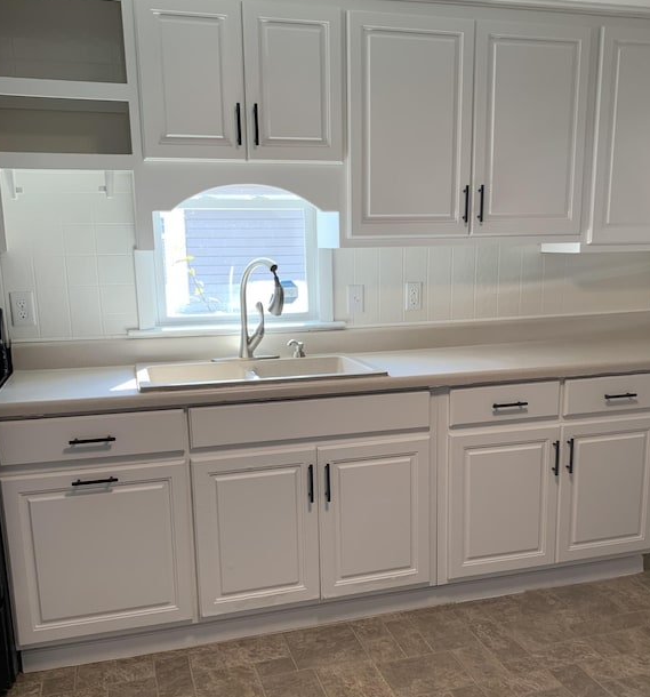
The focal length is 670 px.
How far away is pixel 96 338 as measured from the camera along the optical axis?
2.52 m

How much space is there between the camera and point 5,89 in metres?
2.04

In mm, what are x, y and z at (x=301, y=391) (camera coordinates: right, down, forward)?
(-76, 137, 2144)

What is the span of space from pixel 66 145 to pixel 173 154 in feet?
1.39

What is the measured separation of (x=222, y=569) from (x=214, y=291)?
1058 millimetres

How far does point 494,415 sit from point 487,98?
44.6 inches

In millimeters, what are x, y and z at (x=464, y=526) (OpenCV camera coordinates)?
(502, 640, 2407)

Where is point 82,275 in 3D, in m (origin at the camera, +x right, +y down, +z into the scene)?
(-0.89, -0.27, 2.48)

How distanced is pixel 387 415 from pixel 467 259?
940 millimetres

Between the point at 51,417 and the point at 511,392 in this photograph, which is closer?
the point at 51,417

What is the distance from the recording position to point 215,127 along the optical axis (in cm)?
219

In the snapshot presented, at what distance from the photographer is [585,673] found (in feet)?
6.88

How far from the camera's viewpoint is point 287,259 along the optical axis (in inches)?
107

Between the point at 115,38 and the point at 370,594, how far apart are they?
6.91ft

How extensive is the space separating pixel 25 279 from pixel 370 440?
1.37 meters

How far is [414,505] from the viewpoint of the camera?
2.34m

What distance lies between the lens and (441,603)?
2.50 meters

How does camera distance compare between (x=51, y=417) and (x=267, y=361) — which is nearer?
(x=51, y=417)

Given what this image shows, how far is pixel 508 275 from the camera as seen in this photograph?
9.55 feet

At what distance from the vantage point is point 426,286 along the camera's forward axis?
9.26 feet
